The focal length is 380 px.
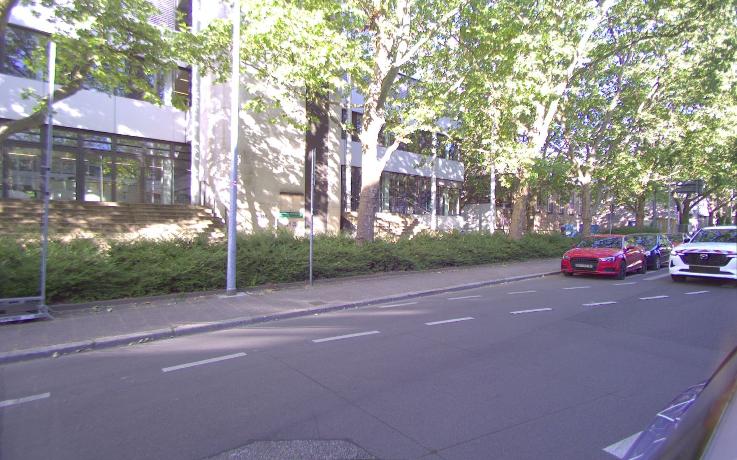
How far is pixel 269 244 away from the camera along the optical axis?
998 cm

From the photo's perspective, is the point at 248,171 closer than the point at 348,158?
Yes

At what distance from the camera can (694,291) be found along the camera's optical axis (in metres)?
9.25

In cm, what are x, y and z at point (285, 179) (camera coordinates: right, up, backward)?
(-367, 209, -1787)

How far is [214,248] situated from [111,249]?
2.10 metres

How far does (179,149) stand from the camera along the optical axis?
71.5ft

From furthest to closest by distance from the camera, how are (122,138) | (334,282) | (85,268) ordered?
(122,138)
(334,282)
(85,268)

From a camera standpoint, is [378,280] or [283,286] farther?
[378,280]

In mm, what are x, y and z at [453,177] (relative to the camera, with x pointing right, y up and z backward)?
(7899, 4129, -33657)

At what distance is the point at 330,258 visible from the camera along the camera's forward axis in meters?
10.3

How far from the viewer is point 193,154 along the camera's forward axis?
16193 millimetres

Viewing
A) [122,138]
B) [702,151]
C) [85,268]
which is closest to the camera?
[85,268]

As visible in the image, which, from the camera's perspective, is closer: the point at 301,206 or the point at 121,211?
the point at 121,211

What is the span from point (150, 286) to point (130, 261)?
0.92m

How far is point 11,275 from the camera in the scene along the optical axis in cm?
595

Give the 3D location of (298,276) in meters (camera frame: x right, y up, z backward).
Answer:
(-1.58, -1.19, -9.30)

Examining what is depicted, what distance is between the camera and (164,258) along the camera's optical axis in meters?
8.01

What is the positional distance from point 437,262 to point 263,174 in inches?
352

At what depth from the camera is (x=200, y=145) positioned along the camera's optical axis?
17.5 m

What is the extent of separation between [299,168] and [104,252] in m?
11.2

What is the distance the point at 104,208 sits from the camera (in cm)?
1375

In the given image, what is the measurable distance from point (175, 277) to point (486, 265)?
1066 centimetres

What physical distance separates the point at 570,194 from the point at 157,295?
48705mm
